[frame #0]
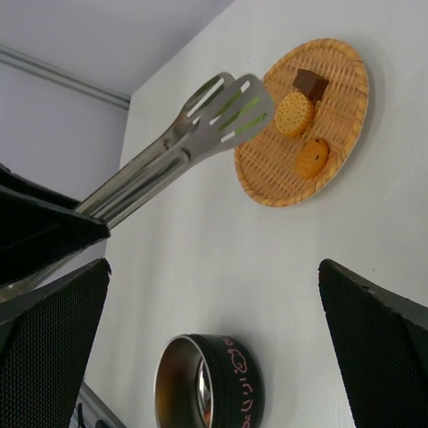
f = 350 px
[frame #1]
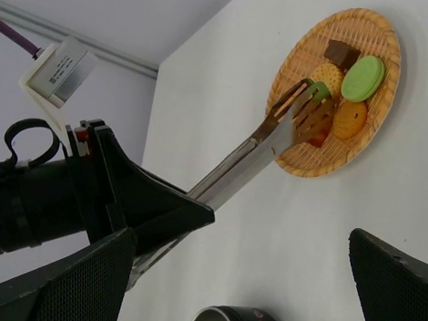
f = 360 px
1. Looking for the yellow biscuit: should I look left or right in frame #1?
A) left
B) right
B
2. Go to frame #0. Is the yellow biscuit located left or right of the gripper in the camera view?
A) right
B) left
A
